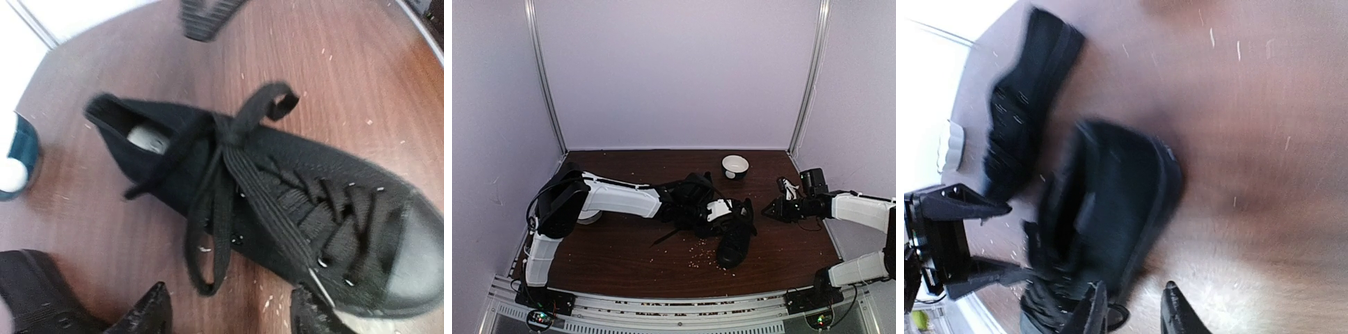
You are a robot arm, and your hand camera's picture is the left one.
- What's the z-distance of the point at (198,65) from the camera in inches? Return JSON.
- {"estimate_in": 8.8}
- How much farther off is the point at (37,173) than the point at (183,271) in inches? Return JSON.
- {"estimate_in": 2.9}
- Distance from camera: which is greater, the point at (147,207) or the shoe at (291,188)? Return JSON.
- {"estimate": "point at (147,207)"}
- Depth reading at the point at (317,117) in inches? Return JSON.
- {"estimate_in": 6.8}
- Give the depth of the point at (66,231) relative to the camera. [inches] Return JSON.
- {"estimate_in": 7.4}
